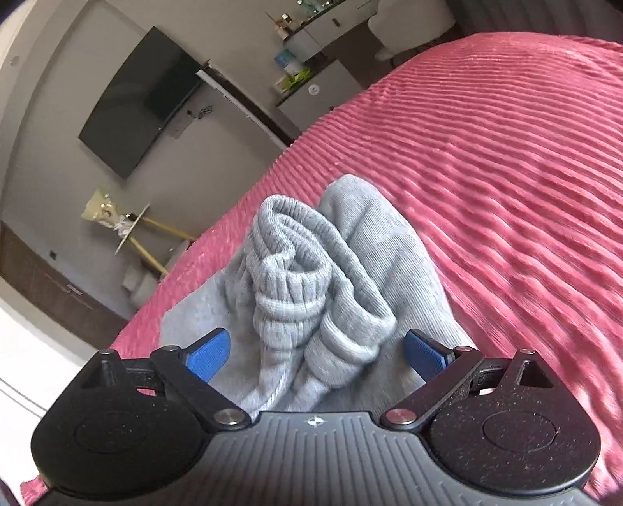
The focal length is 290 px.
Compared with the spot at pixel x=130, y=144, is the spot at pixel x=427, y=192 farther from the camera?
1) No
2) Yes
1)
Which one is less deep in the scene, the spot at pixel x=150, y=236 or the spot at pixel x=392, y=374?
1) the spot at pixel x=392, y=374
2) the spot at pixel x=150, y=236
1)
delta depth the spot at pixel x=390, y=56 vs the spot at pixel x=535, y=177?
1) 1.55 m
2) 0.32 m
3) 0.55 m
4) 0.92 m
4)
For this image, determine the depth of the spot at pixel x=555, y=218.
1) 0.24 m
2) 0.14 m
2)
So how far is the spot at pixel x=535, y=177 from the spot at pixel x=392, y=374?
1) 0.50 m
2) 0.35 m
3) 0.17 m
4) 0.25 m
3)
